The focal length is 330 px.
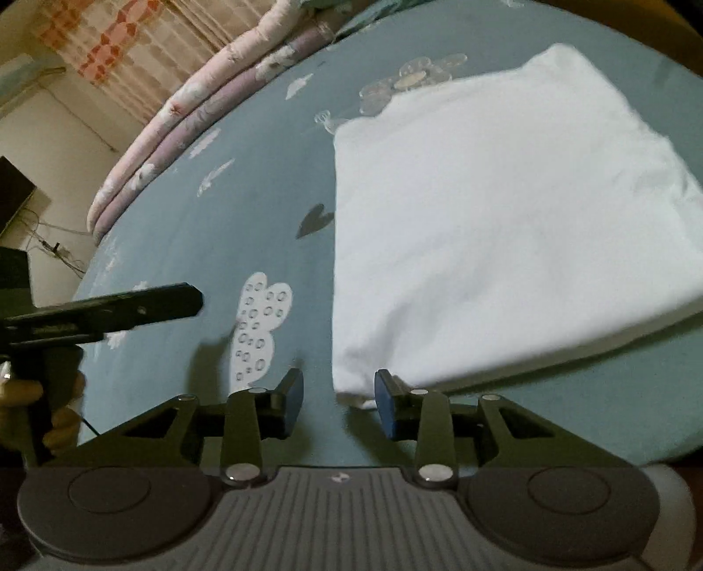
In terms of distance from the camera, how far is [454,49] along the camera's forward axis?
12.38 inches

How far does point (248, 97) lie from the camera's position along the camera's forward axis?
925 mm

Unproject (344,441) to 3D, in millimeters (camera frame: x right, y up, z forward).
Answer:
(1, -70, 156)

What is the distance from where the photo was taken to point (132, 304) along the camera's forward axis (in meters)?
0.245

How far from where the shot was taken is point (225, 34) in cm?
165.1

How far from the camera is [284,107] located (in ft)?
1.757

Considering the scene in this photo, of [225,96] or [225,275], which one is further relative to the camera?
[225,96]

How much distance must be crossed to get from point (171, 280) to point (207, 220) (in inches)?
3.83

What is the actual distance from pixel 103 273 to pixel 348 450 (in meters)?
1.016

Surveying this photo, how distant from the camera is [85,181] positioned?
1.834 m

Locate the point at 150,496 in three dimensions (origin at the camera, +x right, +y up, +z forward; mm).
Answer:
(-37, -37, 47)

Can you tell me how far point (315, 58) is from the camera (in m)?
0.717

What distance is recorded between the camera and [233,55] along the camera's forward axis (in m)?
0.818

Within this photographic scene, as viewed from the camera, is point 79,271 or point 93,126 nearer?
point 79,271

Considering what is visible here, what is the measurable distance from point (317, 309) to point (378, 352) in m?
0.083

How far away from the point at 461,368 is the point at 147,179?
58.16 inches

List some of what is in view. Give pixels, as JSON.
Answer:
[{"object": "curtain", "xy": [131, 44]}]

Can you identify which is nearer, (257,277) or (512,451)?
(512,451)
